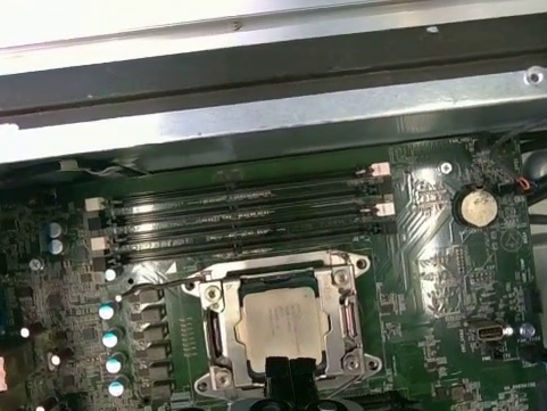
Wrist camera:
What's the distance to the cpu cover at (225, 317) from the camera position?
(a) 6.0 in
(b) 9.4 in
(b)
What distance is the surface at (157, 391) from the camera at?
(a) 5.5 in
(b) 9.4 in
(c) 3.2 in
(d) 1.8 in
(b)
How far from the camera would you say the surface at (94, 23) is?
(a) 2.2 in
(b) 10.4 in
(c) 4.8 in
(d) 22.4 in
(b)
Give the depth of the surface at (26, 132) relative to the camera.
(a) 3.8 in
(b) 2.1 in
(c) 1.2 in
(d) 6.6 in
(a)
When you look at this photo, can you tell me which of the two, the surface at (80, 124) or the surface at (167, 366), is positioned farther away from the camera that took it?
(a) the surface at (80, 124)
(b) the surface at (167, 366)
(b)
